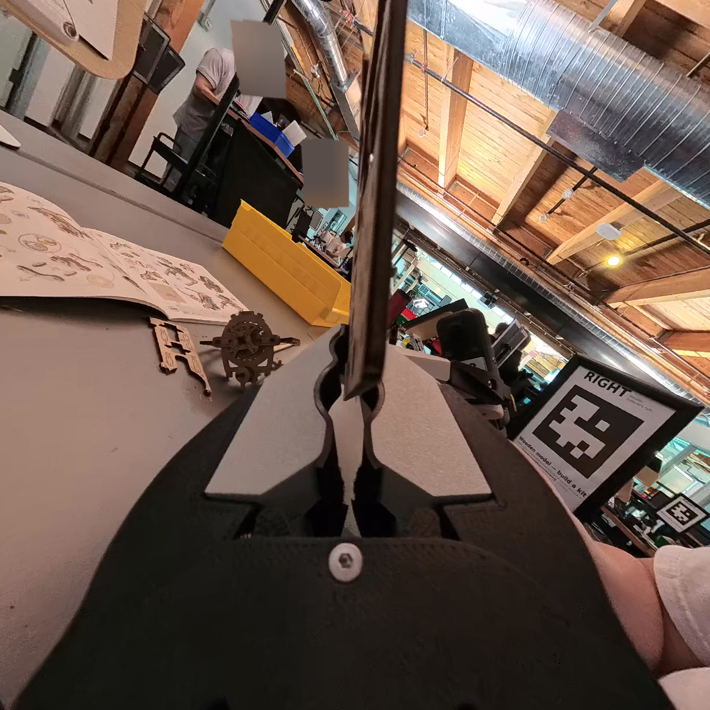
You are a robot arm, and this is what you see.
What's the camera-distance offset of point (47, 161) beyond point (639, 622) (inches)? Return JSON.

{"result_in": 4.2}

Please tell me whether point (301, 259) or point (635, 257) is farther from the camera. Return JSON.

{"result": "point (635, 257)"}

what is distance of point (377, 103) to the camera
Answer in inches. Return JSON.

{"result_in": 2.8}

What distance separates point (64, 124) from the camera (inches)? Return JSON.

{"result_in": 128.1}

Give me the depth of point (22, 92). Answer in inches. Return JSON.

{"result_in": 105.3}

